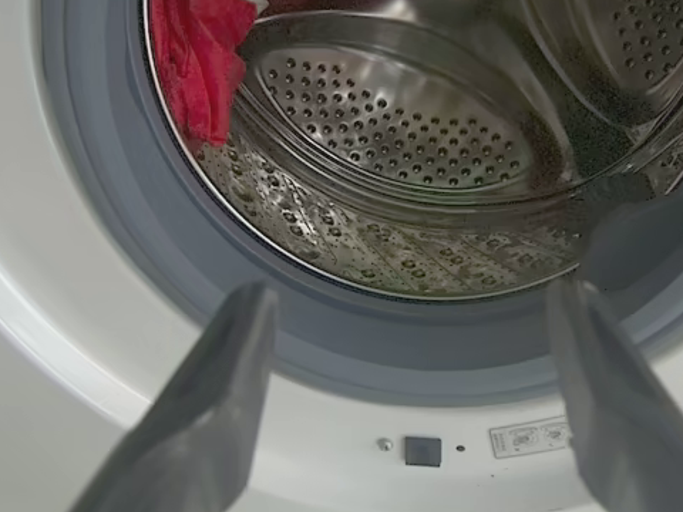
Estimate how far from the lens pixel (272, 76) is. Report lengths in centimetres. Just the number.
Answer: 70.4
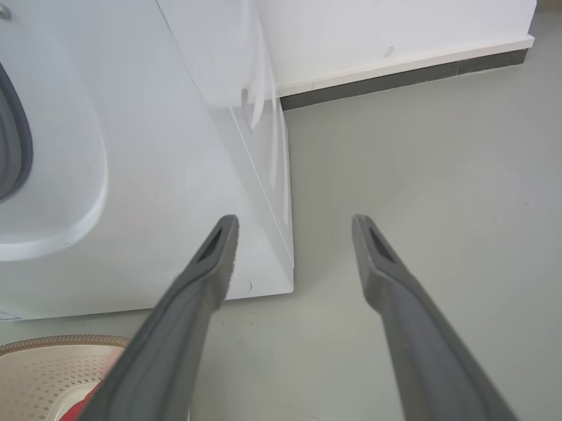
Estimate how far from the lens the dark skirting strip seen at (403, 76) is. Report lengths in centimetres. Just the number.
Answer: 77.9
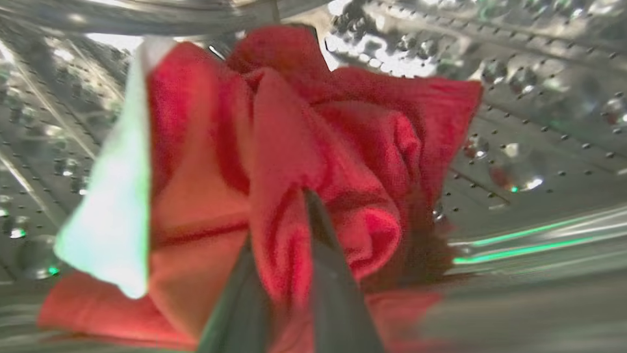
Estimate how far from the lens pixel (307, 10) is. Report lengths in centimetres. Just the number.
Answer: 28.9
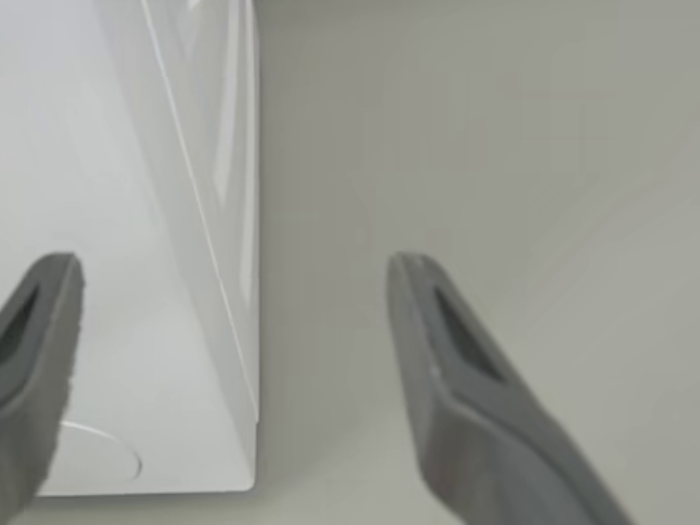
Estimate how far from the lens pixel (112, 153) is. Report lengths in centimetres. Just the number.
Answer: 23.6
